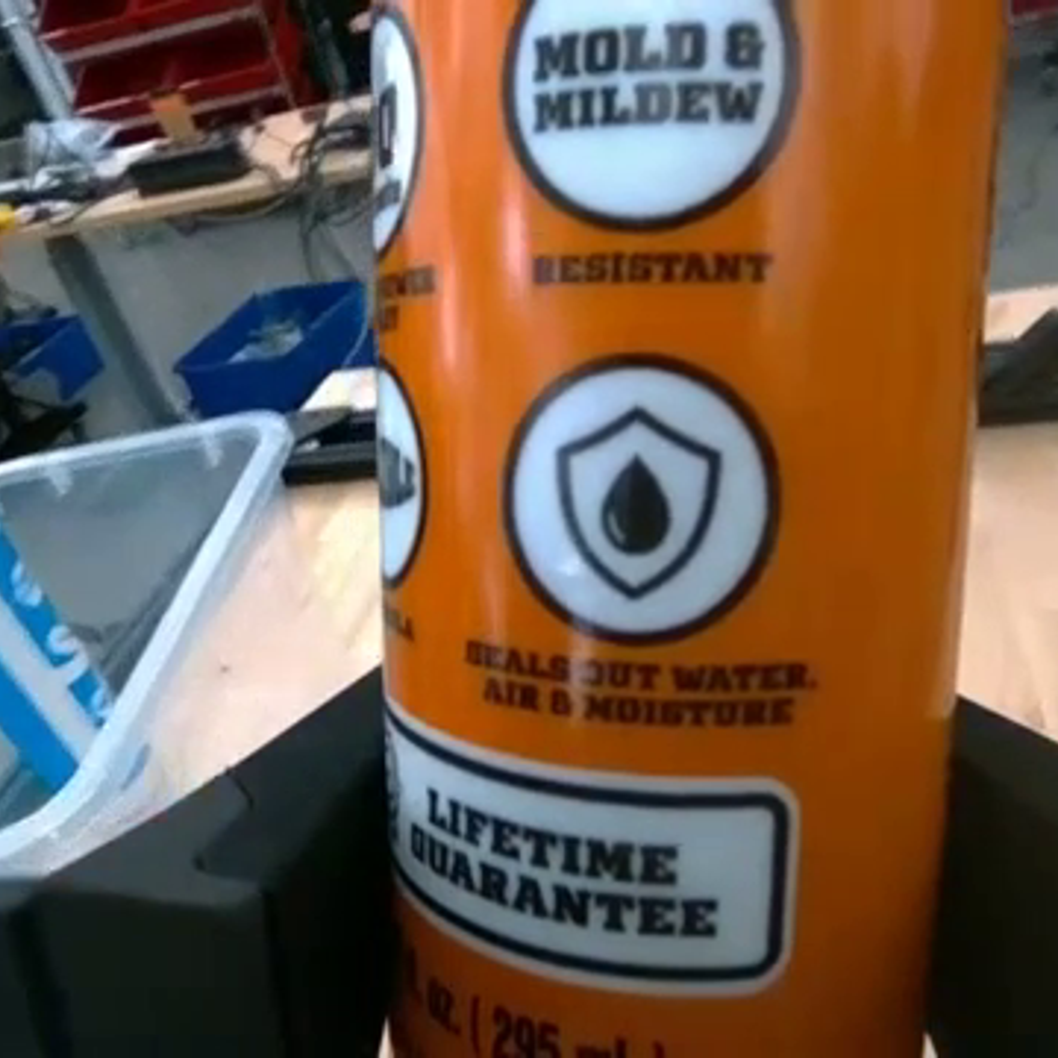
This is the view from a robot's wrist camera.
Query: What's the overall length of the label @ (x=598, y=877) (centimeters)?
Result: 3.1 cm
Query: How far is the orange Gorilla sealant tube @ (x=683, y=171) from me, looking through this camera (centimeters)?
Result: 5.7 cm
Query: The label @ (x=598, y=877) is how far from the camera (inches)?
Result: 2.5 in
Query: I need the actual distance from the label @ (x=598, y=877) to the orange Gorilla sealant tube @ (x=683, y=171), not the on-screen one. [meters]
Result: 0.046 m
